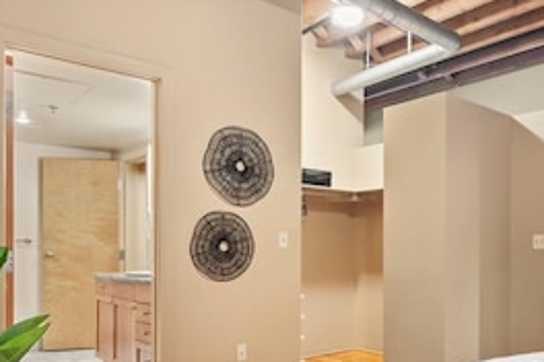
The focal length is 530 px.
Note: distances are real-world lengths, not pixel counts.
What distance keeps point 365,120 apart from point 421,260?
103 inches

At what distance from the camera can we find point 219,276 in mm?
3451

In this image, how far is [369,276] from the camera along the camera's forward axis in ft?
18.8

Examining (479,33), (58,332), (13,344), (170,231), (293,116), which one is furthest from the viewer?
(58,332)

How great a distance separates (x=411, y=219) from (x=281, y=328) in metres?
1.38

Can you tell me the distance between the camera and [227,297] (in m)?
3.47

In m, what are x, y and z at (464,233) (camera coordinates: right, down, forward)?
(1.56, 0.43, 4.04)

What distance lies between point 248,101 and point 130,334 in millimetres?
2145

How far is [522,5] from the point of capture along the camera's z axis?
13.5 ft

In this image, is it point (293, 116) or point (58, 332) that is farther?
point (58, 332)

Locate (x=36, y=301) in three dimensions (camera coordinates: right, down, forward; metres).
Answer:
(-2.55, 1.39, 6.31)

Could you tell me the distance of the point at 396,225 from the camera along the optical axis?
430 cm

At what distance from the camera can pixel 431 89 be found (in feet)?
19.6

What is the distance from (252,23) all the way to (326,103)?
2.13 meters

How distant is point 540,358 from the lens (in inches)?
77.2

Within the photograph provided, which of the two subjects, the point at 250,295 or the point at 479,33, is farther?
the point at 479,33

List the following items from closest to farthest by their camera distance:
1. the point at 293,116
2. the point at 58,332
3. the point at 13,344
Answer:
the point at 13,344 → the point at 293,116 → the point at 58,332

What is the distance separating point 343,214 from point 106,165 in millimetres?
2708

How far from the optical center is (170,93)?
11.1 feet

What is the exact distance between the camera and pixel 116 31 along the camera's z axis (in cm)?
324

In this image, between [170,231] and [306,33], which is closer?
[170,231]

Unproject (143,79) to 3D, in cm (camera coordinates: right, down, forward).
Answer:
(-70, -56, 333)

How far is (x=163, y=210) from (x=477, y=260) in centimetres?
247
